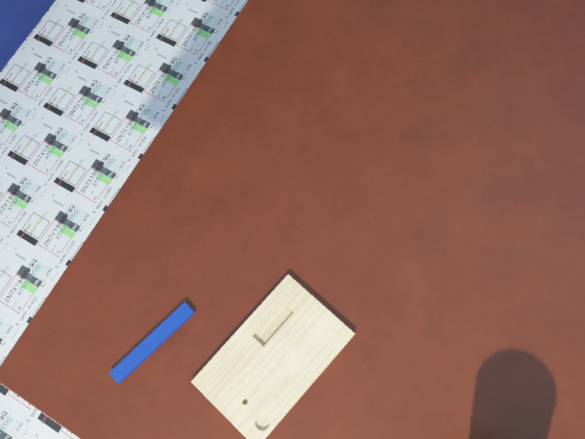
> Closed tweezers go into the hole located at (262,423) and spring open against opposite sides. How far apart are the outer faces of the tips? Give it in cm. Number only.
1.6
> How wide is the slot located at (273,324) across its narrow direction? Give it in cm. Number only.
1.9
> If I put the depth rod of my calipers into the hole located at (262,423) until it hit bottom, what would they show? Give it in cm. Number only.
0.5
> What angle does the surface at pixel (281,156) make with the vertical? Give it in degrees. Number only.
90
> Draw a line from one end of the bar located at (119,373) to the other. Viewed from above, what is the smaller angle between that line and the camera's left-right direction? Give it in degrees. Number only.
43
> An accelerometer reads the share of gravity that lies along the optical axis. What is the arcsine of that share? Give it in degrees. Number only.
73
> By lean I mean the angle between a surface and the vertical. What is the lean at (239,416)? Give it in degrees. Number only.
90
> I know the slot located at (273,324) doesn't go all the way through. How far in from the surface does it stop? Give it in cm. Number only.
0.6
